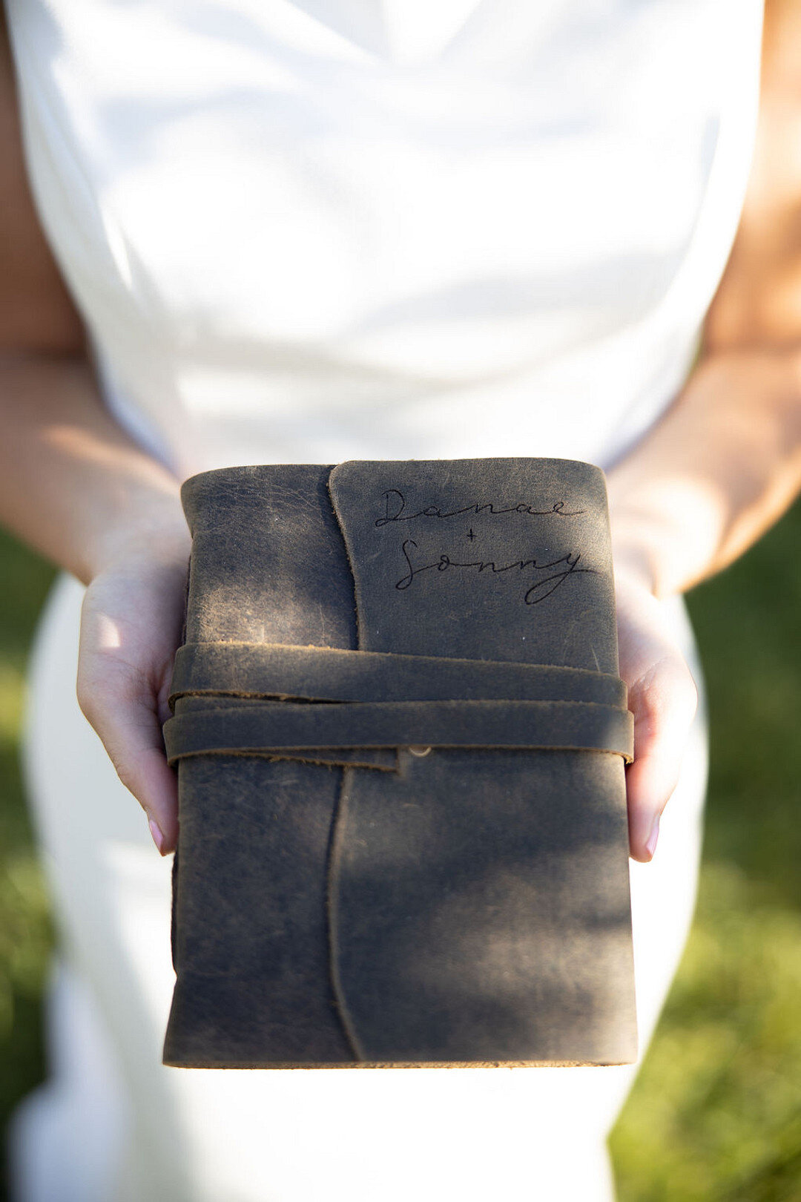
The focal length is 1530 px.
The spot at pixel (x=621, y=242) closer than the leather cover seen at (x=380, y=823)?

no

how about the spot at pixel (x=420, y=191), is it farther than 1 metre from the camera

no

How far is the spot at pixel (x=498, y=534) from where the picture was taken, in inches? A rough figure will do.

Maybe 19 inches.

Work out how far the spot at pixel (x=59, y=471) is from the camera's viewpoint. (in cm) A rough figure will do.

62 centimetres.

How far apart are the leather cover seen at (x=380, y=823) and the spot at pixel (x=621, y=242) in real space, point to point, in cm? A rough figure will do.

My estimate is 24 centimetres.

